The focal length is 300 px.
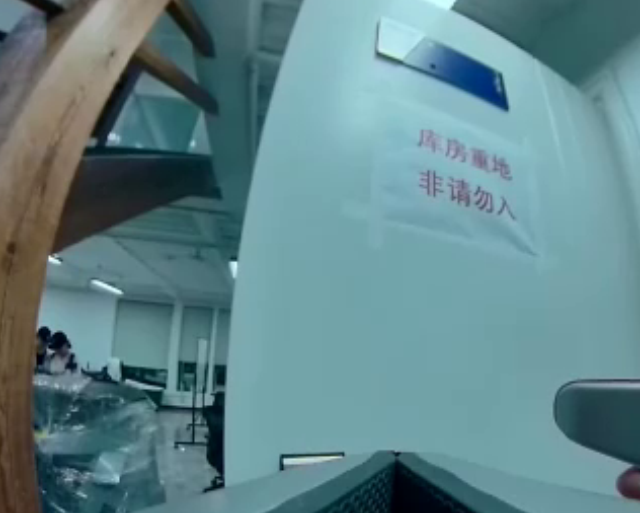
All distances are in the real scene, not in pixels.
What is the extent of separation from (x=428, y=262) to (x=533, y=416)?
11.13 inches

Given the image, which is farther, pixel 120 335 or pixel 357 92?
pixel 120 335

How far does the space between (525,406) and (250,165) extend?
1.85m

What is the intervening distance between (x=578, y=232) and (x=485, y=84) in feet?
1.12

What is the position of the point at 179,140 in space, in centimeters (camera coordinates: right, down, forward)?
(-130.2, -106.4, 277.9)

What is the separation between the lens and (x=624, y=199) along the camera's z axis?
53.9cm

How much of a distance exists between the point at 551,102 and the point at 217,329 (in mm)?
3761

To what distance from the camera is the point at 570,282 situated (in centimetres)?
41.6

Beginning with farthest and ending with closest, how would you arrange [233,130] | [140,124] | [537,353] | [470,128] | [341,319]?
1. [140,124]
2. [233,130]
3. [470,128]
4. [537,353]
5. [341,319]

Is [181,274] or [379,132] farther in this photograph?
[181,274]

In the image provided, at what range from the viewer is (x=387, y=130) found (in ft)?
1.37

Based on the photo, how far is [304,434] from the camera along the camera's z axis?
28.6 centimetres

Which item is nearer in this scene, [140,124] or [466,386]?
[466,386]

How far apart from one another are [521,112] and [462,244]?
36.5cm

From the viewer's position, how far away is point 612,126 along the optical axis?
0.61 metres

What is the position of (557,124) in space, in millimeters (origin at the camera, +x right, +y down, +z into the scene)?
(507, -320, 539)

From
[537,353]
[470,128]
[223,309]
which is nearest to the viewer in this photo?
[537,353]

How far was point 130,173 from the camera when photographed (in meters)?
0.90

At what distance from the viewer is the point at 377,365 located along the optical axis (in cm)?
32.1

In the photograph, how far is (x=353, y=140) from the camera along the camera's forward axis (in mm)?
401

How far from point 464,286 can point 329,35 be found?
1.451ft

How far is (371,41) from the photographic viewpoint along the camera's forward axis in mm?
470

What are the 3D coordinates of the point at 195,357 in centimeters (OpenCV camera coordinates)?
(-153.9, 117.1, 356.4)
